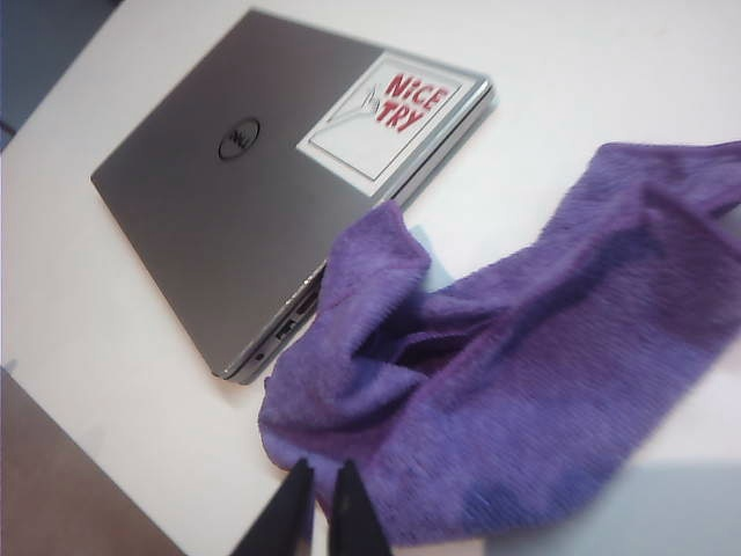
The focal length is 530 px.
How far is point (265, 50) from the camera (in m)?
0.450
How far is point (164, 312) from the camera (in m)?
0.373
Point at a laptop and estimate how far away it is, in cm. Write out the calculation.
Position in the image: (232, 196)
Opposite edges: (162, 291), (376, 45)
Apparent size = √((376 - 162)² + (291 - 45)²) = 326 px
Physical size ≈ 22.3 cm
Depth = focal length · physical size / apparent size = 530 · 22.3 / 326 = 36.3 cm
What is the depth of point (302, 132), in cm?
36.1
